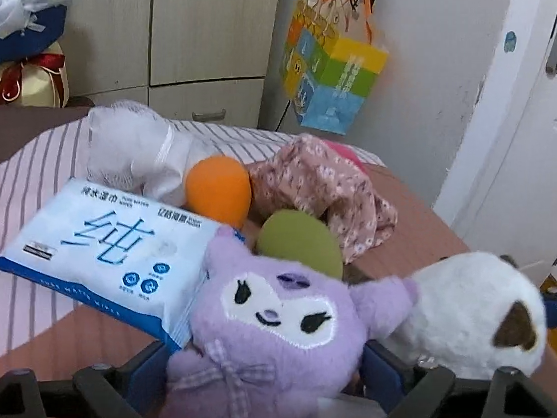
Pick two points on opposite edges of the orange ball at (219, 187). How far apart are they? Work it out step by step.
Real size ≈ 4.1 cm
Edges: (186, 175), (250, 199)
Size in the image = sqrt((250 - 186)^2 + (199 - 175)^2) = 68 px
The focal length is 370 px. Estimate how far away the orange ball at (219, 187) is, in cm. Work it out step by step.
Distance = focal length * real size / size in the image = 370 * 4.1 / 68 = 22.3 cm
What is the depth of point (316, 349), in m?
0.135
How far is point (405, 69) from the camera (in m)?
0.560
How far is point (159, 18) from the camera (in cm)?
71.9
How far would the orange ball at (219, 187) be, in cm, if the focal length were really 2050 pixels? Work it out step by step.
Distance = focal length * real size / size in the image = 2050 * 4.1 / 68 = 123.6 cm
